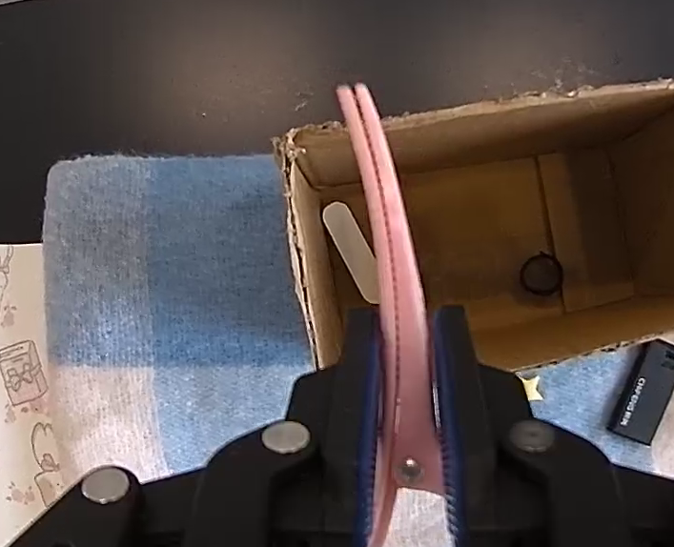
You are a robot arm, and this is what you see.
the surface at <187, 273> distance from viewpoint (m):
0.35
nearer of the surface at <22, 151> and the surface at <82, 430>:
surface at <82, 430>
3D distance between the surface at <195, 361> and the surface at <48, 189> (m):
0.15
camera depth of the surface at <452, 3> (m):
0.39
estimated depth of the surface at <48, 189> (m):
0.35
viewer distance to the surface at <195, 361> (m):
0.34
